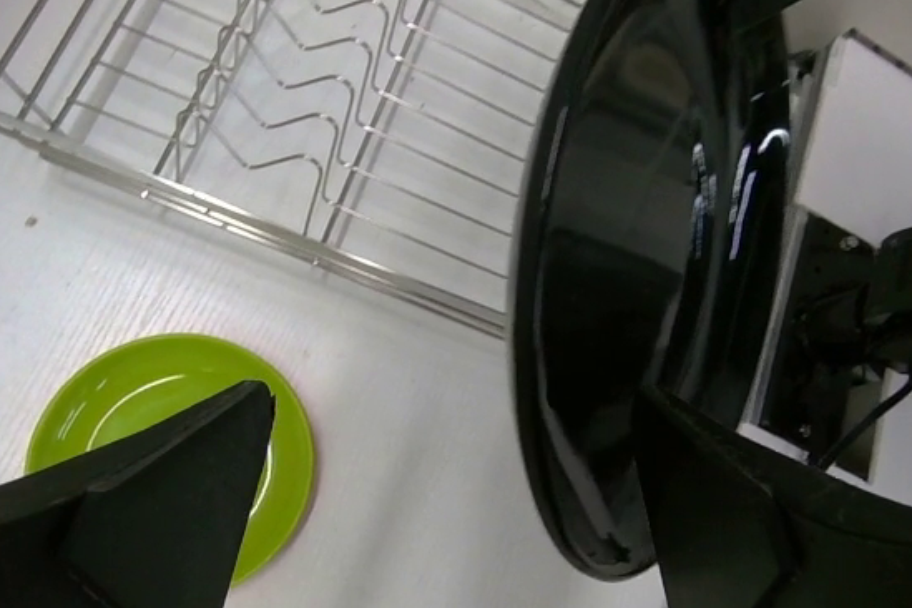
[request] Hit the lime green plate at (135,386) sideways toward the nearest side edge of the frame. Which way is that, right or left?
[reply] left
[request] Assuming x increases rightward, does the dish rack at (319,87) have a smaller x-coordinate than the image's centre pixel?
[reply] yes
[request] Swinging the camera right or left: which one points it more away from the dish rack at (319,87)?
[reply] right
